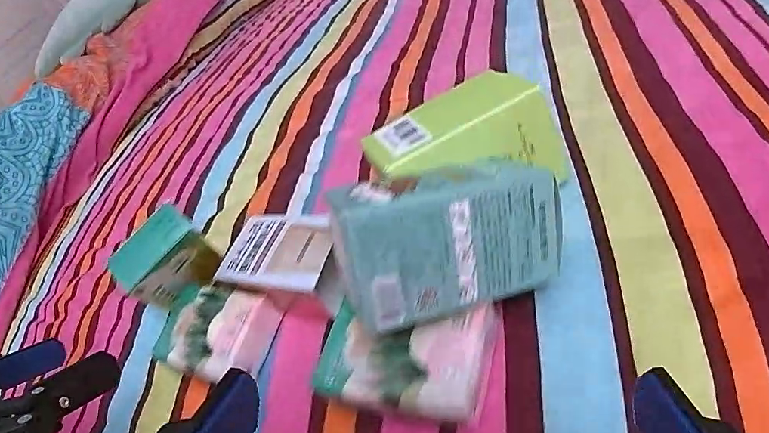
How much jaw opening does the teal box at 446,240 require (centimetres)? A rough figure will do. approx. 5 cm
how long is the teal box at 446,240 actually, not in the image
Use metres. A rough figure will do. approx. 0.09 m
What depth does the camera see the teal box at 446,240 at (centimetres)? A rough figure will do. approx. 17 cm
